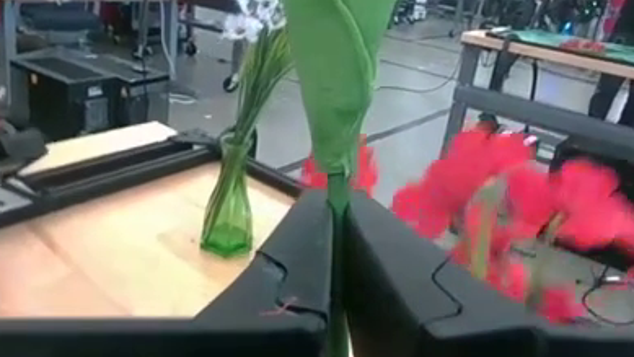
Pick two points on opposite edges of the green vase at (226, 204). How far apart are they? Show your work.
Real size ≈ 13.1 cm
Edges: (226, 137), (226, 256)
Size in pixels = 256 - 137 = 119 px
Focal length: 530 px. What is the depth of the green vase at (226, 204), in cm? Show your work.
Depth = focal length × real size / size in pixels = 530 × 13.1 / 119 = 58.3 cm
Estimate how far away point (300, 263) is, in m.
0.071
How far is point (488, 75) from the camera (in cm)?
315.8
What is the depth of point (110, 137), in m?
0.849
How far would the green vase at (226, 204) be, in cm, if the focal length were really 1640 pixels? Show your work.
Depth = focal length × real size / size in pixels = 1640 × 13.1 / 119 = 180.5 cm
